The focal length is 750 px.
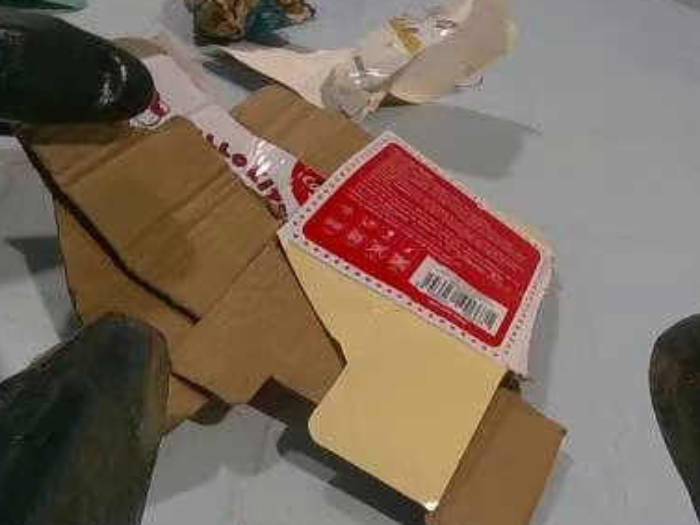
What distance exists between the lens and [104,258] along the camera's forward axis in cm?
22.6

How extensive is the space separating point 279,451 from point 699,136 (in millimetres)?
360

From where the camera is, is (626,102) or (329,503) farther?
(626,102)

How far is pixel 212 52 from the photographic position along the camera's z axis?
0.407m

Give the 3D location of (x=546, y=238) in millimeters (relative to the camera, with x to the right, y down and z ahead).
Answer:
(85, -10, 327)

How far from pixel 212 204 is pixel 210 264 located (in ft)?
0.076

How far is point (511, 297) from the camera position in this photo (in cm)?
25.6

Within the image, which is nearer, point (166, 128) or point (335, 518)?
point (335, 518)

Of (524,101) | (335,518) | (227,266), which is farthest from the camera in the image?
(524,101)

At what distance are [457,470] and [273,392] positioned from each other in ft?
0.196

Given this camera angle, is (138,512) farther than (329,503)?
No

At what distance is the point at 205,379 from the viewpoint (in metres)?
0.205

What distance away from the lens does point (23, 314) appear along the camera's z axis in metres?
0.231

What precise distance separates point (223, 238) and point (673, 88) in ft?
1.296

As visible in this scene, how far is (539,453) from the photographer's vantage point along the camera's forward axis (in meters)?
0.216

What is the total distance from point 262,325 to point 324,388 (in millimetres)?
27

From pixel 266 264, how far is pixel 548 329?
0.111 metres

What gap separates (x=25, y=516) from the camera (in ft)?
0.203

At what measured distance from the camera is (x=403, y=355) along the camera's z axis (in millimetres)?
219

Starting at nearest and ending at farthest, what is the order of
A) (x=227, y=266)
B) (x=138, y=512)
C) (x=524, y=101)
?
(x=138, y=512), (x=227, y=266), (x=524, y=101)

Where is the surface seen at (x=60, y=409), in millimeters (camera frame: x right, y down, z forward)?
(-28, 14, 72)

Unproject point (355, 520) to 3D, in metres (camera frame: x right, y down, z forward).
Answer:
(0.001, 0.068, 0.194)

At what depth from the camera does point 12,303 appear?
0.234 metres
